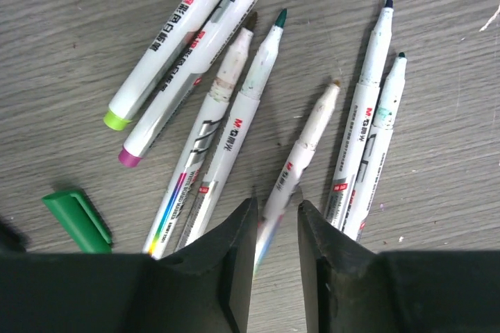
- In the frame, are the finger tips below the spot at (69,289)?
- no
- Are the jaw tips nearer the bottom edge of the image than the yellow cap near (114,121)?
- yes
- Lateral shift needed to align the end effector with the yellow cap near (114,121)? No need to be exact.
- left by 7 centimetres
